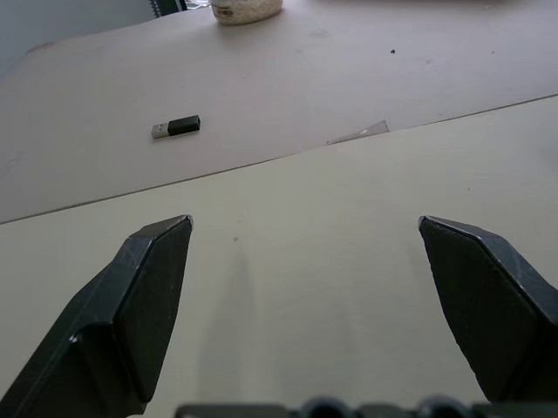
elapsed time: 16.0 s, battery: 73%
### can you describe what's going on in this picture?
two dark gripper fingers are open over a pale, flat surface with nothing held between them. past a seam in the surface there's a small black and silver usb stick lying on its own. at the top edge you can see the bottom part of a whitish, round-based object.

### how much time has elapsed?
16.0 s

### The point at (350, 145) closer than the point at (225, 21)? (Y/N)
Y.

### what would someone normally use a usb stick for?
it's normally used for storing files and moving them between computers.

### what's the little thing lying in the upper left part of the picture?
a black and silver usb stick

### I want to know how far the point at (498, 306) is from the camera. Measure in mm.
68

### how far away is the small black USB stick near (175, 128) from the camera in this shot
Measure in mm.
260

